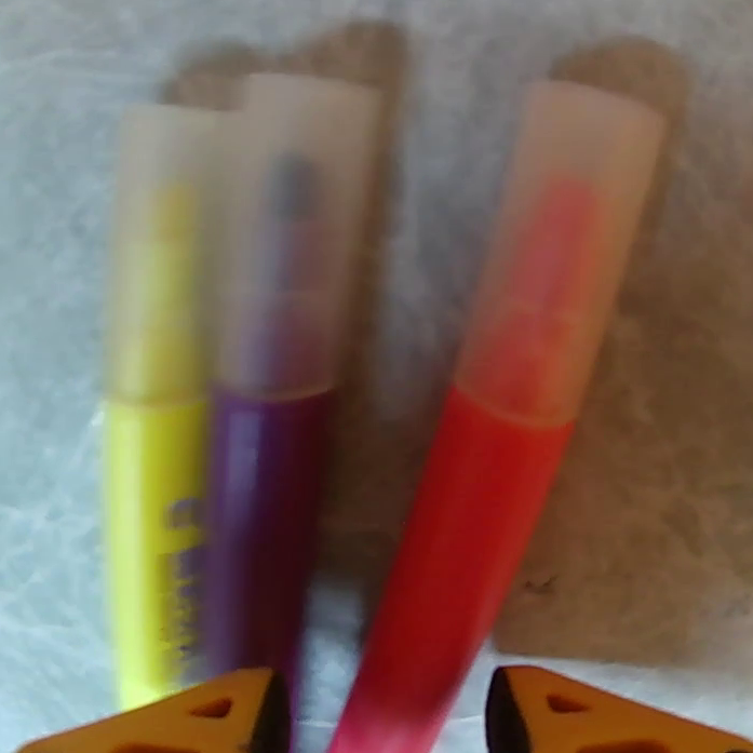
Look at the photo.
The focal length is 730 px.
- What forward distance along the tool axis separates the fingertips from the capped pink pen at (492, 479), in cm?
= 0.5
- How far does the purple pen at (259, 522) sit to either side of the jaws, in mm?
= 16 left
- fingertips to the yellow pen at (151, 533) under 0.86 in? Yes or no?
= No.
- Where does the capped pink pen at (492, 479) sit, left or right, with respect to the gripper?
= right
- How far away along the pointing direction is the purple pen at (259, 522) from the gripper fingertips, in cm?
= 0.9
